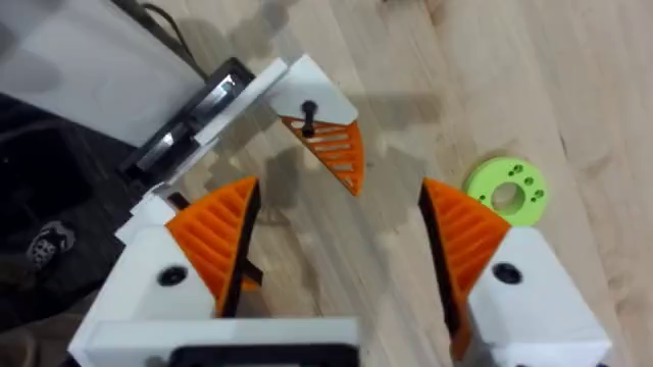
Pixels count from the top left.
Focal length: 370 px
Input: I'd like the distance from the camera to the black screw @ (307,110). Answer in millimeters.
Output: 238mm
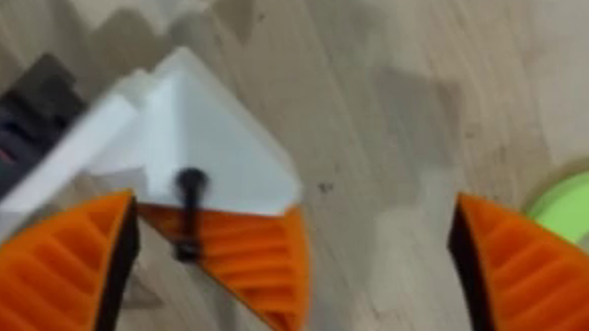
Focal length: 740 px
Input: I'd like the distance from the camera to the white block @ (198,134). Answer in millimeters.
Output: 204mm
